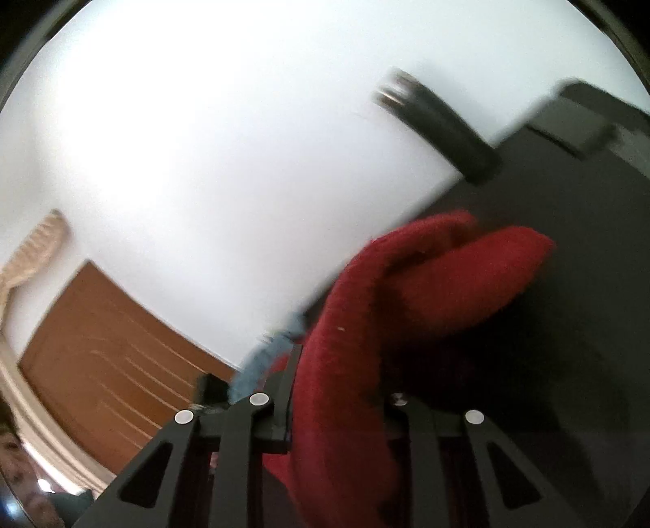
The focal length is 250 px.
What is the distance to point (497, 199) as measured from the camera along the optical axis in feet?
0.767

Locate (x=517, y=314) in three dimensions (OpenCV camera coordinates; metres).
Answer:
(0.144, 0.021, 0.150)

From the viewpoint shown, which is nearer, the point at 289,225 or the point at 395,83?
the point at 395,83

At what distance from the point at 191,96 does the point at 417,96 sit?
0.416m

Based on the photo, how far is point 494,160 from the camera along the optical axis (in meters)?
0.253

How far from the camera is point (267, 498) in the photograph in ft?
0.910

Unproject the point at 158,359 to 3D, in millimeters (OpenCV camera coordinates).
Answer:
(-1069, 455, 1282)

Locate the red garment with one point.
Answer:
(406, 293)

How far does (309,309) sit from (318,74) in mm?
559

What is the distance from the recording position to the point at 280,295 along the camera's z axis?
2.336 feet

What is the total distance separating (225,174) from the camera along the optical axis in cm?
46.0

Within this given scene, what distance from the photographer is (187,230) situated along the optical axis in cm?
62.2

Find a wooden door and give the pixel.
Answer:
(101,345)

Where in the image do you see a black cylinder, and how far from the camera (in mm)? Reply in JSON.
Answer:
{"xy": [439, 121], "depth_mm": 243}

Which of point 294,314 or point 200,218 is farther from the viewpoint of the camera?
point 294,314

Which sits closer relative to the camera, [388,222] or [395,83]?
[395,83]

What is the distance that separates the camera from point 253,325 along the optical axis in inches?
35.49

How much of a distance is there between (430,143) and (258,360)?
637 mm

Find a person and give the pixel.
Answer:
(16, 466)

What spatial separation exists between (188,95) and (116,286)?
1.541m

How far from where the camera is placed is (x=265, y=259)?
61.7 centimetres
